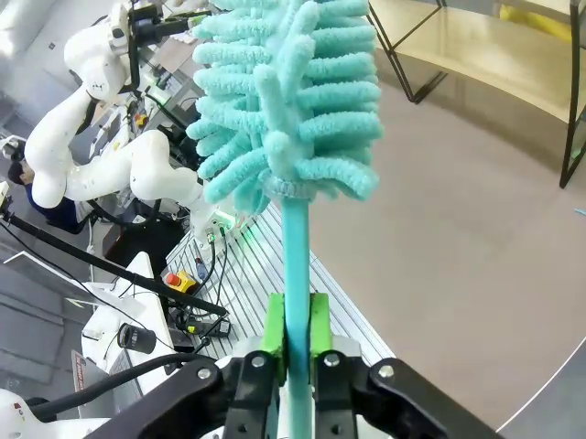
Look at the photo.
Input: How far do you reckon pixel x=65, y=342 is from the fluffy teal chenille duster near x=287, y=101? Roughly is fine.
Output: about 4.2 m
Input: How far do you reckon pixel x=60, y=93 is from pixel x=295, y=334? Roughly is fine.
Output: about 6.8 m
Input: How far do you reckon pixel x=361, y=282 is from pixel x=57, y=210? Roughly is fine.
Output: about 2.9 m
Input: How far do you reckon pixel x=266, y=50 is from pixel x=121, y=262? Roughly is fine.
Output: about 2.5 m
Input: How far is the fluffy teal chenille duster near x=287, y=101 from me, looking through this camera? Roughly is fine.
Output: about 0.1 m
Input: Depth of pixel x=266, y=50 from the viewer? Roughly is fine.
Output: about 0.1 m
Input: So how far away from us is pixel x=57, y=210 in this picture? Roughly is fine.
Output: about 2.4 m
